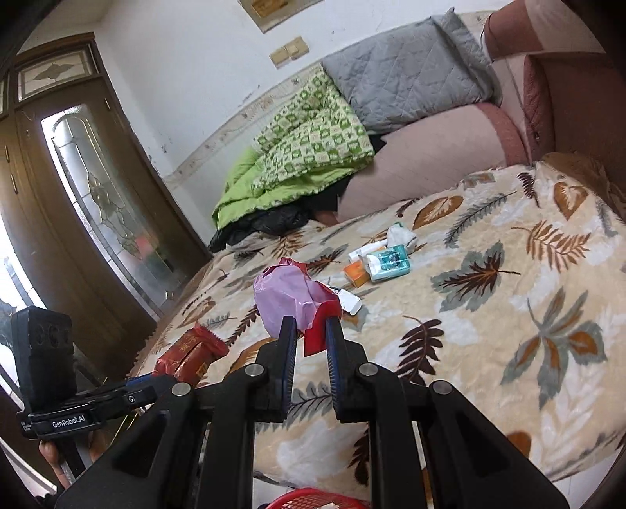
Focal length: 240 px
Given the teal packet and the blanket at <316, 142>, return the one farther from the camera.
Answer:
the blanket
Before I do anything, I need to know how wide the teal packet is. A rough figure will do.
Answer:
about 0.06 m
